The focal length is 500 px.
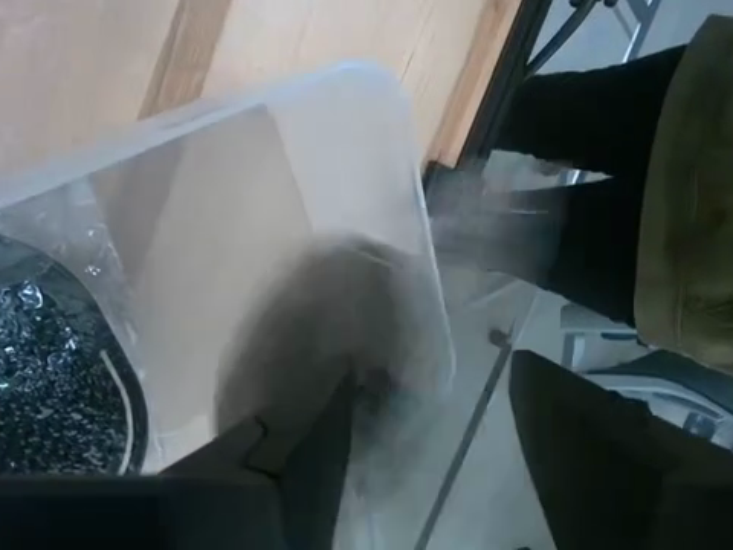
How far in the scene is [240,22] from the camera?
170 millimetres

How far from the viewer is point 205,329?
196 mm

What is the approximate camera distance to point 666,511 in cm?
5.4

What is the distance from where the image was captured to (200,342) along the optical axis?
19.6cm

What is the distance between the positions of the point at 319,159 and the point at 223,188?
4.2 centimetres

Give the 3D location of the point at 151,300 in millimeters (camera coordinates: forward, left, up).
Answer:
(180, 76, -9)

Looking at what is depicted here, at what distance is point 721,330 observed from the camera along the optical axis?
36.8cm

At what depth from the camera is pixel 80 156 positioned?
155 millimetres

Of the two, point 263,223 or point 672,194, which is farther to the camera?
point 672,194

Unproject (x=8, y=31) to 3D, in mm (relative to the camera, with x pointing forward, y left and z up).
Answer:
(137, 96, 65)

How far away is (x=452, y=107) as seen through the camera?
0.239 metres

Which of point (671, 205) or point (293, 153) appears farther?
point (671, 205)

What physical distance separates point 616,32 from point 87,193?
2.010m

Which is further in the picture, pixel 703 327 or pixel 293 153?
pixel 703 327

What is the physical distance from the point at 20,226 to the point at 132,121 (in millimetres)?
45

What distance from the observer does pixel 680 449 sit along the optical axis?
0.200 feet

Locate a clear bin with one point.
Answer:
(284, 170)

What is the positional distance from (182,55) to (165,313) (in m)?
0.089
